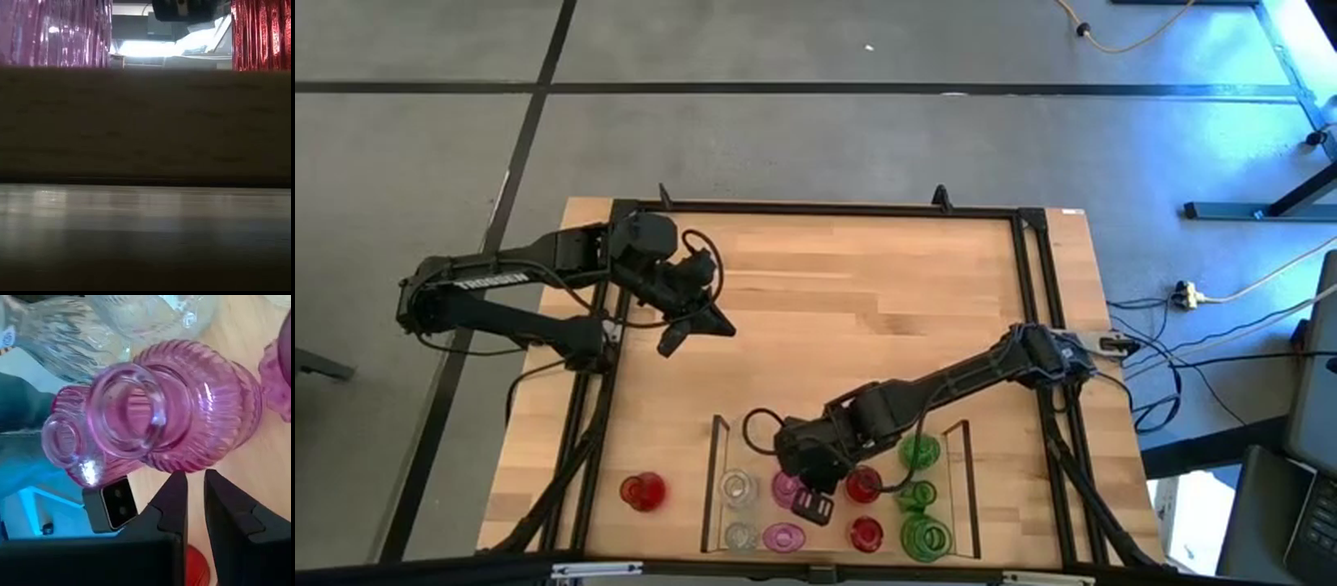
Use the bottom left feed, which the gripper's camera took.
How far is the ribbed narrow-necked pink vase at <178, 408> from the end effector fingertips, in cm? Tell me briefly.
3.2 cm from the fingertips.

